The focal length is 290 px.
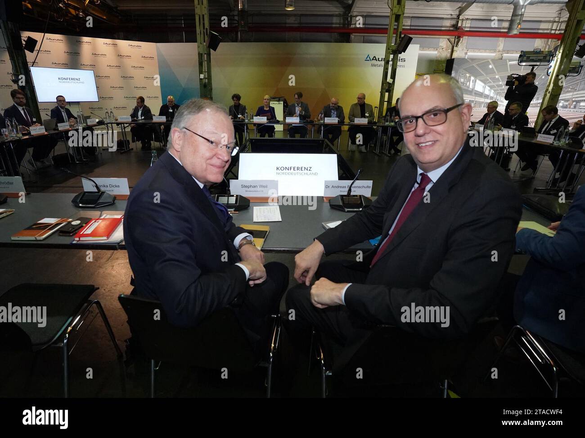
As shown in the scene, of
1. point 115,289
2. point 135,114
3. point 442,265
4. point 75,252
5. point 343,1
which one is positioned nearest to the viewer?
point 442,265

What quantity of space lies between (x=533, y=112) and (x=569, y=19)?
5302mm

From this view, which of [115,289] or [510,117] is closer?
[115,289]

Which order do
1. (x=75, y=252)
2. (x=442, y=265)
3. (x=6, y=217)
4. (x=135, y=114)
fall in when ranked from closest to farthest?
(x=442, y=265)
(x=6, y=217)
(x=75, y=252)
(x=135, y=114)

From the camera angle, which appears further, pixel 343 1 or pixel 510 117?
pixel 343 1

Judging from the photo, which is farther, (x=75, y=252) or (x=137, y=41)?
(x=137, y=41)

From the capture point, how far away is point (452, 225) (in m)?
1.15

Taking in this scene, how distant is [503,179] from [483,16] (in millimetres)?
13015

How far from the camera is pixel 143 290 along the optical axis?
132 cm

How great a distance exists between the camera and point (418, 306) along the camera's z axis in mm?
1077

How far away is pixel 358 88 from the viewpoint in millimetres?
11445

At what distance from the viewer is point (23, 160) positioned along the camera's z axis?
20.0ft

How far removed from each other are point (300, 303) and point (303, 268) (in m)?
0.20

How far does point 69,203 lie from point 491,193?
280 centimetres

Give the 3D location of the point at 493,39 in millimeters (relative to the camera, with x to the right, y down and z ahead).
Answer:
(7301, -6516, 10648)

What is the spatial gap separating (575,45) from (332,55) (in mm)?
6865

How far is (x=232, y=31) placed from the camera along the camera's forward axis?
1052 cm

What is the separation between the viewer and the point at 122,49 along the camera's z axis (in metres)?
9.86

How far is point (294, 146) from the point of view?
128 inches

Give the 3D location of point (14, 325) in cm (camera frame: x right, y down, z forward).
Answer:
(-109, 41, 114)

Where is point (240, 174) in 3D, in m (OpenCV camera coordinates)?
(-0.48, -0.41, 2.73)

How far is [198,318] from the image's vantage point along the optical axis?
3.55 feet

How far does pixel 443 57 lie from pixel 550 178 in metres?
7.84
